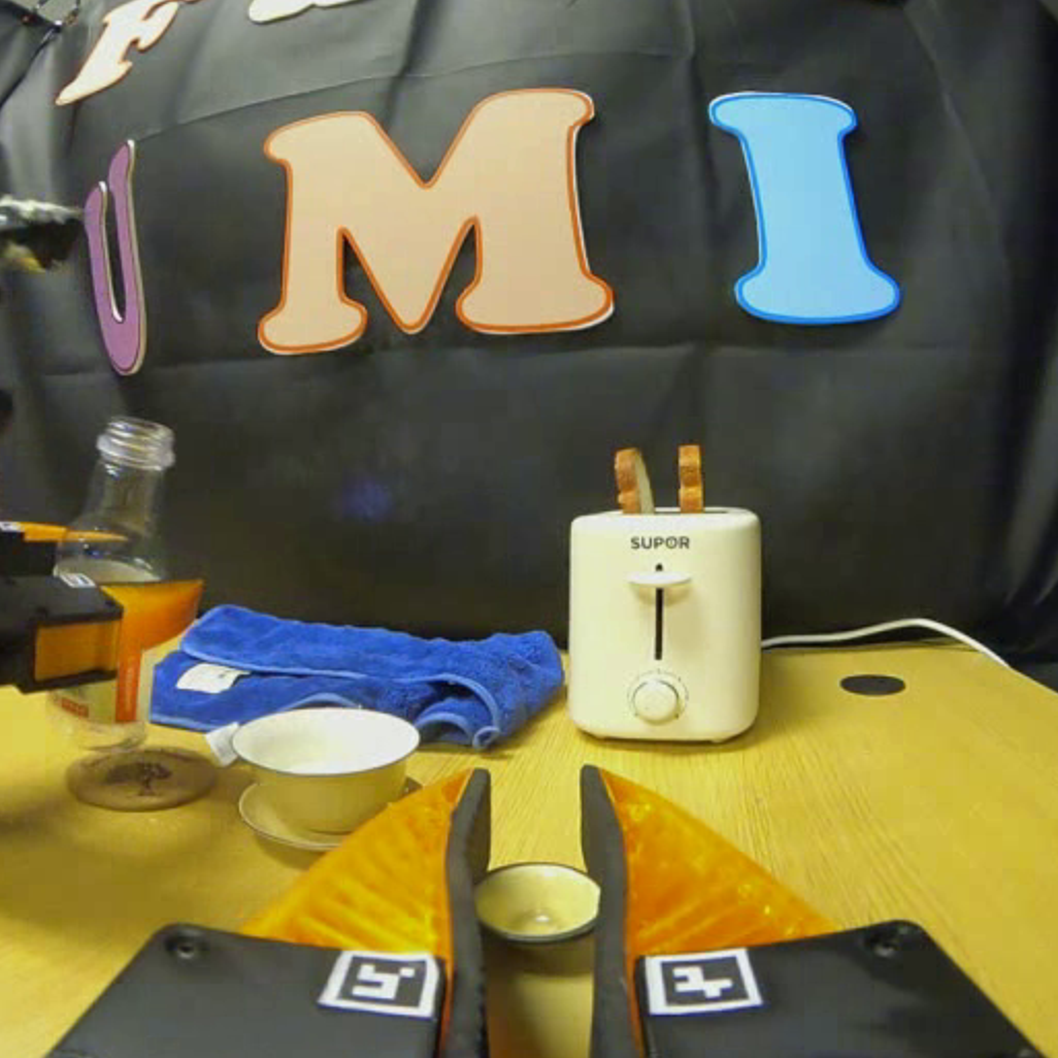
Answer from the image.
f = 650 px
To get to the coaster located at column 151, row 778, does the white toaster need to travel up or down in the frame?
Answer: down
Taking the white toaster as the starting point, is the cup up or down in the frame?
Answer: down
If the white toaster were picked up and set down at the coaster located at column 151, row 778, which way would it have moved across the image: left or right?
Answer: left
